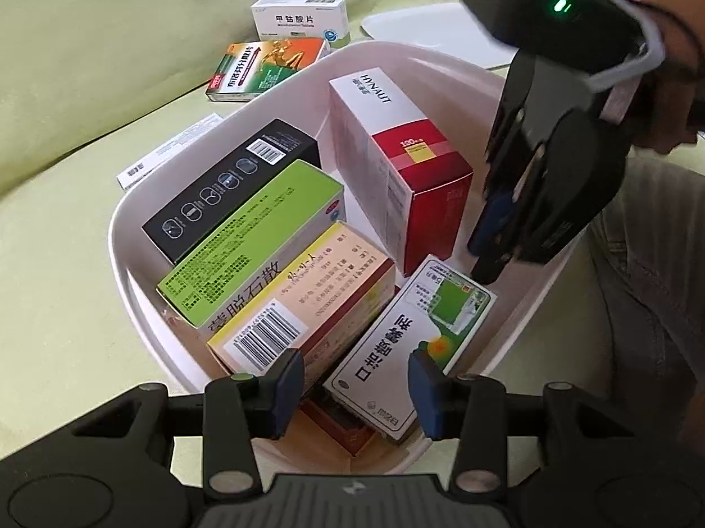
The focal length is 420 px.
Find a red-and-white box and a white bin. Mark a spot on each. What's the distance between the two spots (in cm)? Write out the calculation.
Red-and-white box: at (395, 165), depth ≈ 24.8 cm
White bin: at (142, 210), depth ≈ 24.3 cm
Difference in the image plane ≈ 16.2 cm
Depth difference = 24.8 − 24.3 = 0.5 cm
Distance = √(difference in the image plane² + depth difference²) = √(16.2² + 0.5²) = 16.2 cm
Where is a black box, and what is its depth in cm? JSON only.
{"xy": [232, 187], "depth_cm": 25.4}
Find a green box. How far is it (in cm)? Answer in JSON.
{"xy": [255, 243], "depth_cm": 23.2}
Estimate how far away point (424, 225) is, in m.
0.268
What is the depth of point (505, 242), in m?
0.218
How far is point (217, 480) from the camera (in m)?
0.062
